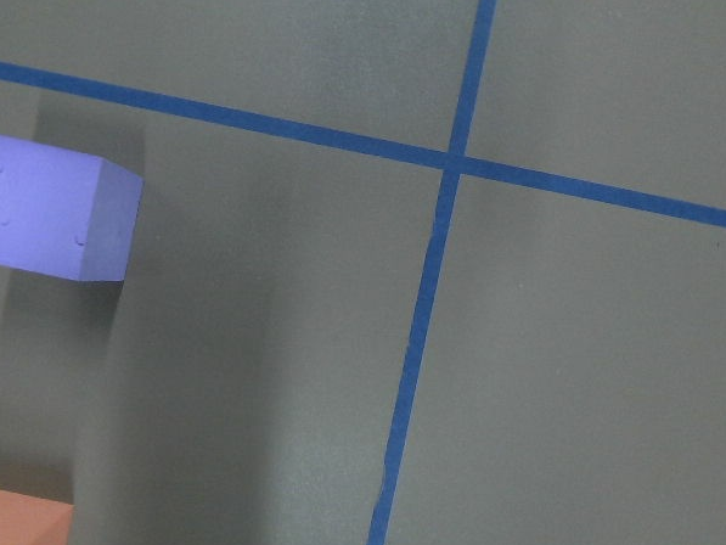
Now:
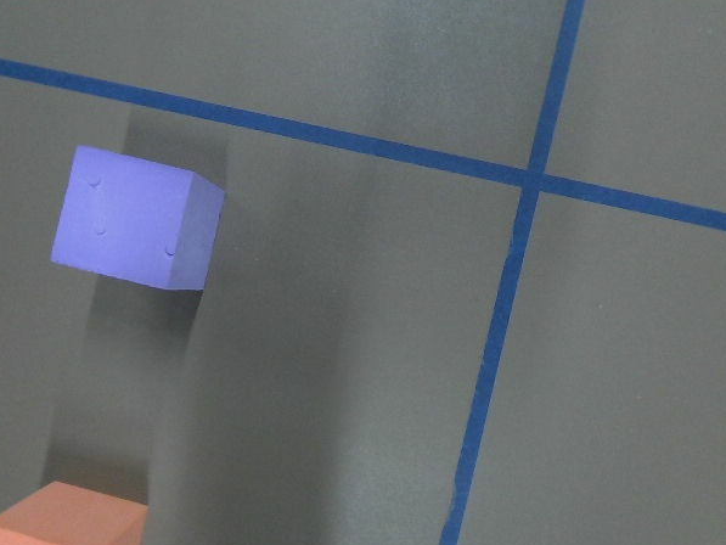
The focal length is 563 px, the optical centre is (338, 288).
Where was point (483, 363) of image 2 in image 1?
[409, 345]
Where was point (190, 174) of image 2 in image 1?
[99, 160]
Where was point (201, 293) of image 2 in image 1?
[121, 284]
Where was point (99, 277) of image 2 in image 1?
[10, 270]
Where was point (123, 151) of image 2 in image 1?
[30, 137]
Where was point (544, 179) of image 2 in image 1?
[464, 161]
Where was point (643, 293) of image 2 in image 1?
[561, 272]
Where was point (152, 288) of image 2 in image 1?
[70, 280]
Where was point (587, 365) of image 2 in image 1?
[510, 343]
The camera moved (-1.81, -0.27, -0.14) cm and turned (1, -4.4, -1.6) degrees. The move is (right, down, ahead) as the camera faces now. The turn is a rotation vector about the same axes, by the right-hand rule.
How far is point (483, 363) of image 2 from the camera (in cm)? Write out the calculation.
In image 1: (409, 345)
Lens distortion: small
With the camera's turn undone = (409, 345) rotated by (-1, 4.4, 1.6) degrees = (452, 358)
Shift in x = 452 - 483 = -31 px
Pixels from centre = 452 - 338 = 114 px
Depth = (focal length * move right - pixels from centre * move ahead) / shift = (563 * (-1.81) - 114 * (-0.14)) / (-31) = (-1019.03 - (-15.96)) / (-31) = -1003.07 / (-31) = 32.4 cm
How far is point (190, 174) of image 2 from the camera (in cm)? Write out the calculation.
In image 1: (99, 160)
Lens distortion: small
With the camera's turn undone = (99, 160) rotated by (-1, 4.4, 1.6) degrees = (153, 168)
Shift in x = 153 - 190 = -37 px
Pixels from centre = 153 - 338 = -185 px
Depth = (focal length * move right - pixels from centre * move ahead) / shift = (563 * (-1.81) - (-185) * (-0.14)) / (-37) = (-1019.03 - 25.9) / (-37) = -1044.93 / (-37) = 28.2 cm
